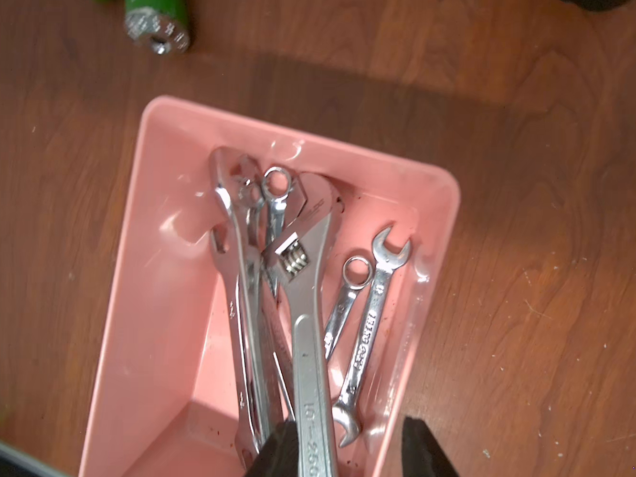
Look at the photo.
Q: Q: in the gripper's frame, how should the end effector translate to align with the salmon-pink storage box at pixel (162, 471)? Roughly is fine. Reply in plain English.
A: Adjust 0.13 meters left and 0.13 meters down.
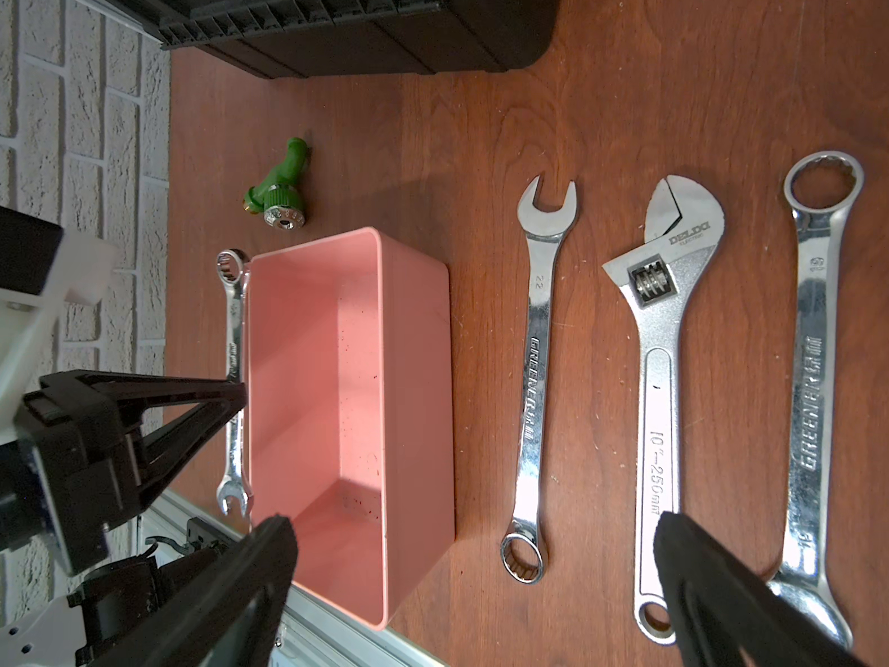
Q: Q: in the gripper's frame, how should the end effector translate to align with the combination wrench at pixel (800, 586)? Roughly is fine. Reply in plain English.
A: Adjust 0.15 meters right and 0.10 meters down.
